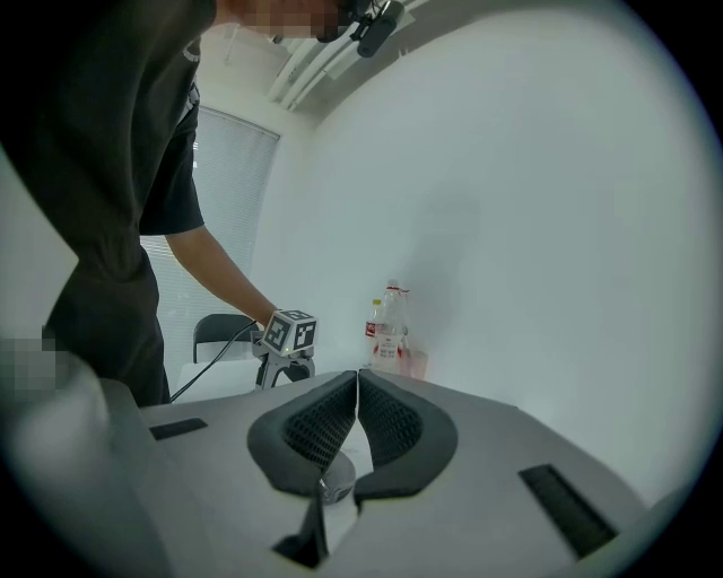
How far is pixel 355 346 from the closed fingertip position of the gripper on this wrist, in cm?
55.4

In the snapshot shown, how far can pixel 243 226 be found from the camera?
44.08 inches

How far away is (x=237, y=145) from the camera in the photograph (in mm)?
971

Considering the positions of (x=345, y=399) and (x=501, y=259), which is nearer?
(x=345, y=399)

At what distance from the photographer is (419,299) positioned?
0.489m

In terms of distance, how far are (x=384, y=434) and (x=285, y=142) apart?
1.923m

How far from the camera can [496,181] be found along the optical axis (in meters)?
0.339

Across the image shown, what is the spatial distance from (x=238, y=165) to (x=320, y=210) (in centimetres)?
92.5

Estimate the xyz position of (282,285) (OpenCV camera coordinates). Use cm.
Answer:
(-49.0, -0.4, 104.3)

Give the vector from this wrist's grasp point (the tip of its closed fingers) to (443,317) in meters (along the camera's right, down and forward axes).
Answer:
(0.237, 0.035, 0.330)

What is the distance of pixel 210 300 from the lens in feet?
3.276

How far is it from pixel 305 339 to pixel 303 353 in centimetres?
3.8

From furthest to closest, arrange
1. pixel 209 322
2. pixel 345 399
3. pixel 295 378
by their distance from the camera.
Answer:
pixel 209 322, pixel 295 378, pixel 345 399

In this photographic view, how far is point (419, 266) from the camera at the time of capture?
49.5 cm

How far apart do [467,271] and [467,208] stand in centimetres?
17.7

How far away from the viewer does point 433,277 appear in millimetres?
464

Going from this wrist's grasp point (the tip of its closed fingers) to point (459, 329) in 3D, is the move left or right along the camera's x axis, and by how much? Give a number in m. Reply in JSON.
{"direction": "right", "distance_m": 0.268}

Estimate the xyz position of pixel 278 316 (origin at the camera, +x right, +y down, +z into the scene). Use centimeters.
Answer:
(-14.9, 5.7, 29.5)

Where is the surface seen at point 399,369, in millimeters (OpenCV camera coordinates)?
(119, 251, 473)

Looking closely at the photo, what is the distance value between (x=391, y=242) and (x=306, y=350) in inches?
16.94

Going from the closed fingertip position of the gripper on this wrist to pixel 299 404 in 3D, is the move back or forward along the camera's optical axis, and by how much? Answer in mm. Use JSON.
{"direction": "back", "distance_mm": 43}

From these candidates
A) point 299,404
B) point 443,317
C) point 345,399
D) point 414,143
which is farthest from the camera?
point 414,143

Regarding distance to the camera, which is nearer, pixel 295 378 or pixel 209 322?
pixel 295 378

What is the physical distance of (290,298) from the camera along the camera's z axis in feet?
3.164

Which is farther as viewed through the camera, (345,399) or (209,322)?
(209,322)

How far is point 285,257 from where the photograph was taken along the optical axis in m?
1.075

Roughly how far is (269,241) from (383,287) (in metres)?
1.026
